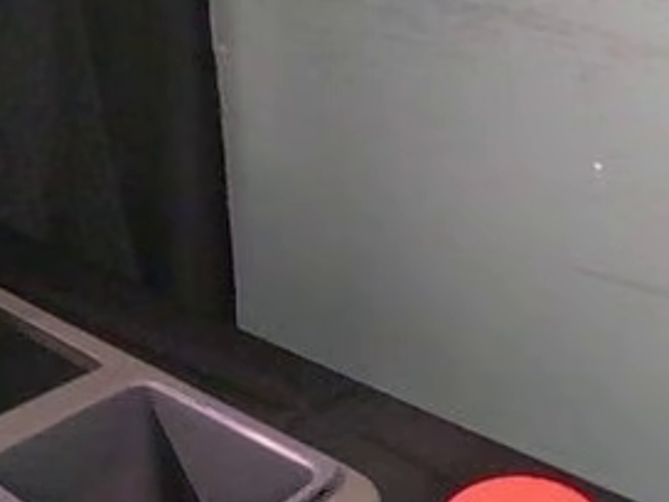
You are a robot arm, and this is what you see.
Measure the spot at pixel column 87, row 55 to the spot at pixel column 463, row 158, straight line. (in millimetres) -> ~376 millimetres
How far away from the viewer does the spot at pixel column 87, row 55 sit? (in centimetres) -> ~93.9 centimetres
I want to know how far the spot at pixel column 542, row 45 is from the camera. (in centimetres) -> ~73.8 centimetres
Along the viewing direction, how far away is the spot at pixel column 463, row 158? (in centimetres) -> ~82.5 centimetres
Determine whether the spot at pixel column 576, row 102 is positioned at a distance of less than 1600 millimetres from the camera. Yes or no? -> Yes
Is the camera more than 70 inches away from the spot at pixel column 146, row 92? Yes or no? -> No
